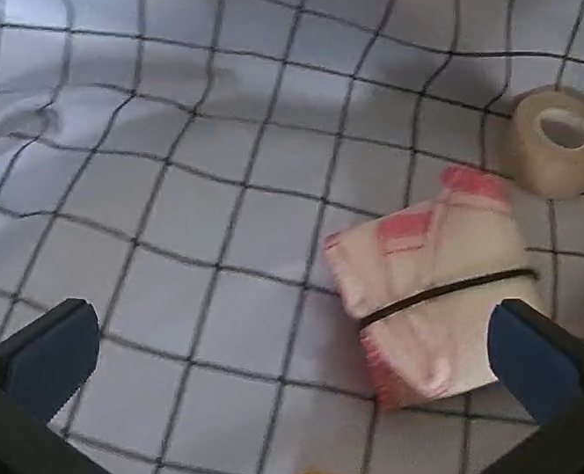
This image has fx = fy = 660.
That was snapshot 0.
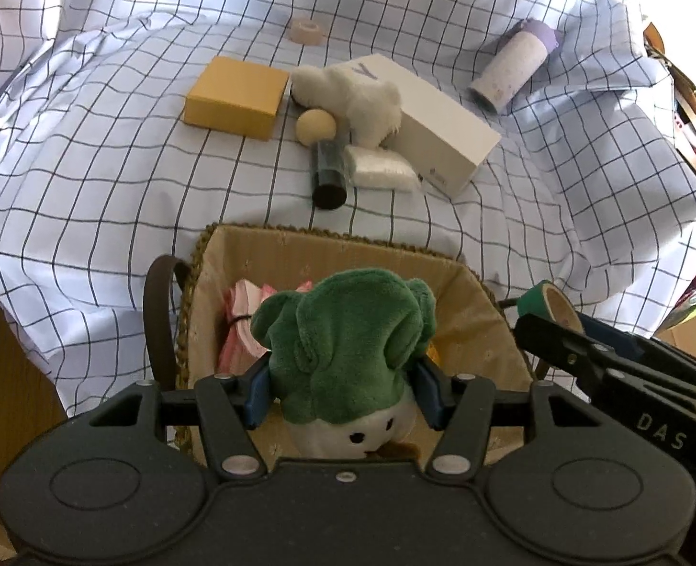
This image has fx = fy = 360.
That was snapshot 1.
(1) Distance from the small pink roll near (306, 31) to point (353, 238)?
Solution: 35.2 cm
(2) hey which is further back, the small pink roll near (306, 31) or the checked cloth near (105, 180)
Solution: The small pink roll
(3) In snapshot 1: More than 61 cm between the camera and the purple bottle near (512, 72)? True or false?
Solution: False
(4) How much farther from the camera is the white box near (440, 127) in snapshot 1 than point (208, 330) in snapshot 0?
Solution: 7.1 cm
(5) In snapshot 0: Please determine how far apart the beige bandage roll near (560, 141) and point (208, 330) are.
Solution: 18.5 cm
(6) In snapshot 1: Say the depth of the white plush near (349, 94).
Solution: 27.6 cm
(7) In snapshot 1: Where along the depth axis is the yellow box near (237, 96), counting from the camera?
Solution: 28.0 cm
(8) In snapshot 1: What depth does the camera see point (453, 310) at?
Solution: 31.2 cm
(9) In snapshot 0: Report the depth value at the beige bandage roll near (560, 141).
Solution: 29.4 cm
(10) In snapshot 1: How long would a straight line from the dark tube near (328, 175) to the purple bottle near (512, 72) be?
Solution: 38.0 cm
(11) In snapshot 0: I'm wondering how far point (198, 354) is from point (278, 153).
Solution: 10.0 cm
